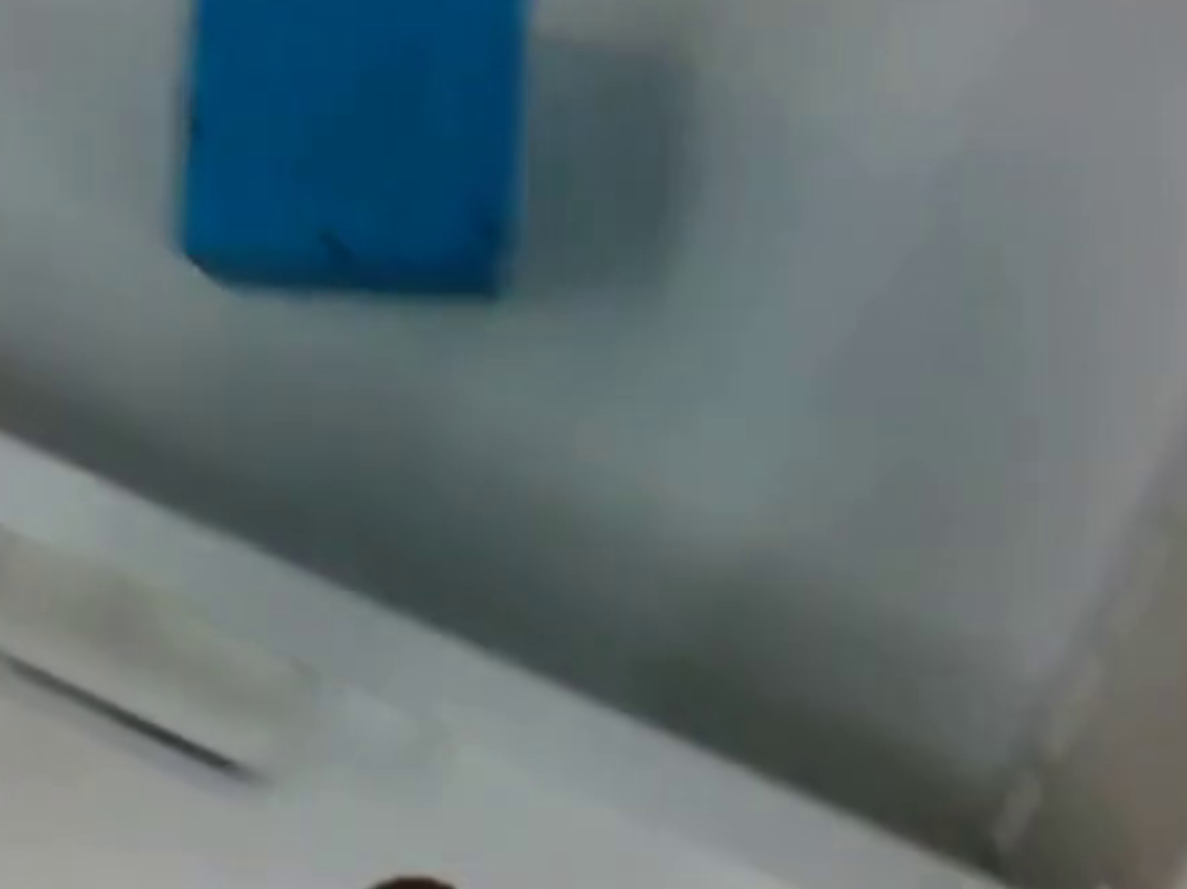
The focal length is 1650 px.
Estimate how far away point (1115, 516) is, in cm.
30.1
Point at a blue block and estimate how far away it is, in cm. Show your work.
Location: (361, 44)
Edges: (191, 96), (521, 113)
Apparent span = sqrt((521 - 191)^2 + (113 - 96)^2) = 330 px
Real span ≈ 4.8 cm
Depth = focal length * real span / apparent span = 1650 * 4.8 / 330 = 24.0 cm
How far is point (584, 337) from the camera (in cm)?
30.0
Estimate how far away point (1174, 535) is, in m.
0.30
